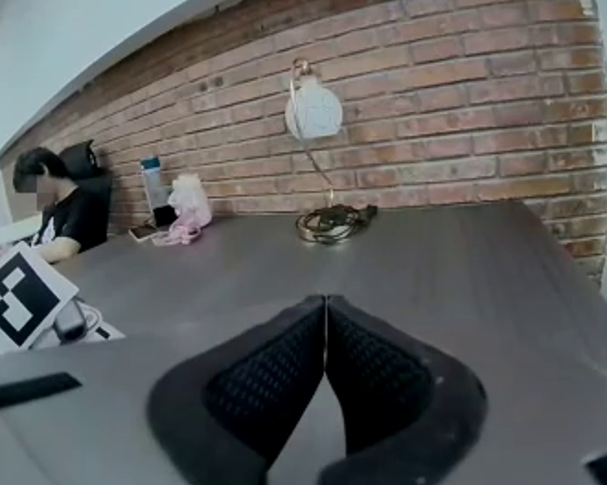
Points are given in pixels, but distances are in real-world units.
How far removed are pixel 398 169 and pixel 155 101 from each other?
2.969ft

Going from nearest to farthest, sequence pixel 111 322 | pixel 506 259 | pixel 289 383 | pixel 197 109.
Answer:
pixel 289 383
pixel 506 259
pixel 111 322
pixel 197 109

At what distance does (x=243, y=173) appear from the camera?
84.6 cm

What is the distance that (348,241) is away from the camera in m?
0.584

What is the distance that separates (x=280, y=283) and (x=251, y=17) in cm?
71.6

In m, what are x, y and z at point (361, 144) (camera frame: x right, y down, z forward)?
(0.145, -0.242, 0.652)

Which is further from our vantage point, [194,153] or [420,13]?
[194,153]

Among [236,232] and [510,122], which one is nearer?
[510,122]

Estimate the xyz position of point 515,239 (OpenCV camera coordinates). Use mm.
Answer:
(369, 15, 418)

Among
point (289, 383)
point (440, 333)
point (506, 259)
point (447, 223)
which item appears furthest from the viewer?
point (447, 223)

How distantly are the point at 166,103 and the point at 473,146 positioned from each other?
1.000 m

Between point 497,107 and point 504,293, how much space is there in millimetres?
429

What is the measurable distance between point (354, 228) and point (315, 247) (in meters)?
0.094

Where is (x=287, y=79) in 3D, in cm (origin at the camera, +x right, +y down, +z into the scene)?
(-5.0, -42.9, 65.6)

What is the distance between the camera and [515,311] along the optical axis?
0.963 ft

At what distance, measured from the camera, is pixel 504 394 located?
0.712ft

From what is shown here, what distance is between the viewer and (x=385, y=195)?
2.247 feet

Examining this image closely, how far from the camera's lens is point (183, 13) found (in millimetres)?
600

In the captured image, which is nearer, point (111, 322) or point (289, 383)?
point (289, 383)

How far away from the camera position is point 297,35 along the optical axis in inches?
23.25

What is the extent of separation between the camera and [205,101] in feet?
2.622

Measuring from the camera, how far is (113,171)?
1.191 m

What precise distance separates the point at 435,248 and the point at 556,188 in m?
0.376
